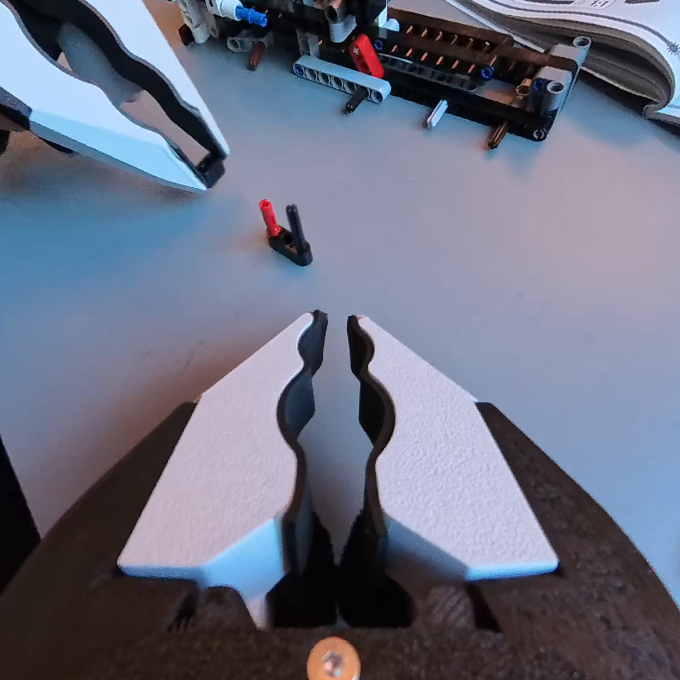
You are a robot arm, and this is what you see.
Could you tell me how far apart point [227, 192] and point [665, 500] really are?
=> 216 mm
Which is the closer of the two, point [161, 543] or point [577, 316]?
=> point [161, 543]
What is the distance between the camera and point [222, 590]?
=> 58 mm
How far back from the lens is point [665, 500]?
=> 140 mm
